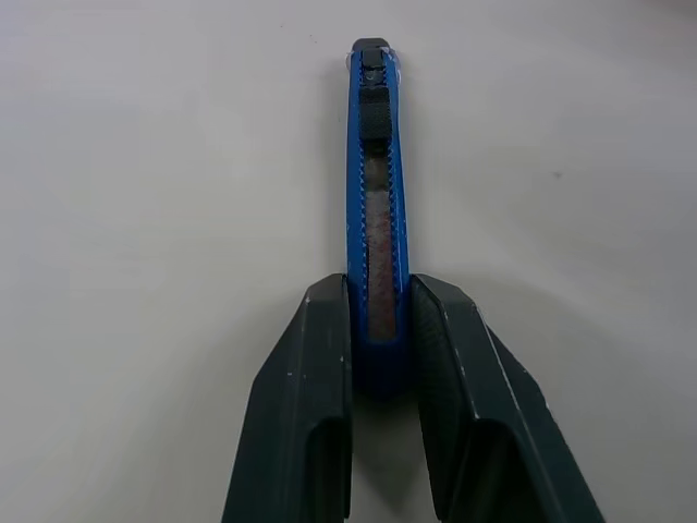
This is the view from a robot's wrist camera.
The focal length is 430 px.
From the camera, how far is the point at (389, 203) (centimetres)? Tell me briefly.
That's 10.2 centimeters.
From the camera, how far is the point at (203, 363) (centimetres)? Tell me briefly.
That's 9.2 centimeters.
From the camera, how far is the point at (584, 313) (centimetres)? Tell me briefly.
That's 9.5 centimeters.
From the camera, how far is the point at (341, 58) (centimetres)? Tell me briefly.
That's 13.7 centimeters.
